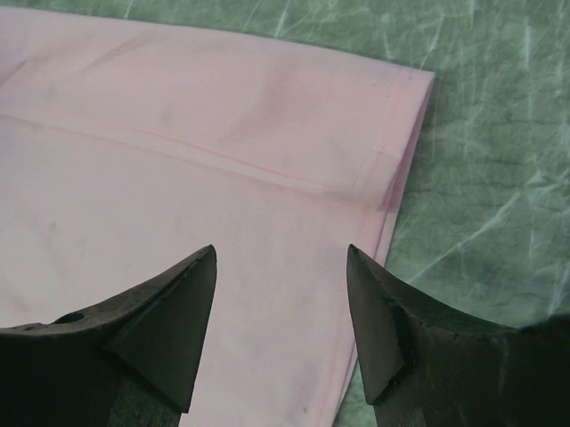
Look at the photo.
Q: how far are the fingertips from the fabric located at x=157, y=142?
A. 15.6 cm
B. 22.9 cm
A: A. 15.6 cm
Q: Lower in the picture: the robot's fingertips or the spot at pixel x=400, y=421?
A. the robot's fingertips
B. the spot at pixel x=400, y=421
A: B. the spot at pixel x=400, y=421
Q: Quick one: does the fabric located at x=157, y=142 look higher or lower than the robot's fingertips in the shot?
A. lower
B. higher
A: B. higher
